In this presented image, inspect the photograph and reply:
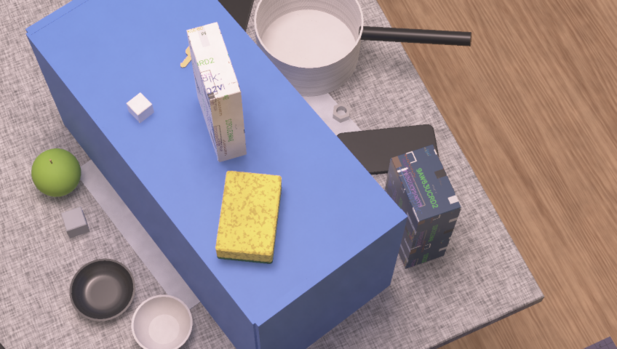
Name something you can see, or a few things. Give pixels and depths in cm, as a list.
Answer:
- box (423, 204): 145.2 cm

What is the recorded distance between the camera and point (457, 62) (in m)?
2.775

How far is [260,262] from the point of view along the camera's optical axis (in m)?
1.330

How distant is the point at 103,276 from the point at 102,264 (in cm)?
1.9

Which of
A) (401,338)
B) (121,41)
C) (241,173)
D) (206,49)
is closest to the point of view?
(206,49)

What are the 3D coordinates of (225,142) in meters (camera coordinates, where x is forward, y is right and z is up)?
(1.342, -0.102, 0.040)

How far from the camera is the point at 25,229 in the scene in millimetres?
1633

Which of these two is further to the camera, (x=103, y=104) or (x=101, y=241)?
(x=101, y=241)

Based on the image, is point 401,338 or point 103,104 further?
point 401,338

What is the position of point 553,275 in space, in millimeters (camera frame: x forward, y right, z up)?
(2539, 574, -236)

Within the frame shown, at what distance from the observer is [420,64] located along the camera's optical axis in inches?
109.11

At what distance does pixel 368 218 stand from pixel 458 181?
357mm

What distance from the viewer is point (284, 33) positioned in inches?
69.92

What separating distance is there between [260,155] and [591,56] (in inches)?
64.10

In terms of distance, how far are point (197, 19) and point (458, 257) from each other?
0.526m

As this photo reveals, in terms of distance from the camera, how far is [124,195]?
5.229 ft

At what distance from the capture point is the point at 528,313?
8.200 ft

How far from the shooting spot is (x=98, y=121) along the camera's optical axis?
1410mm
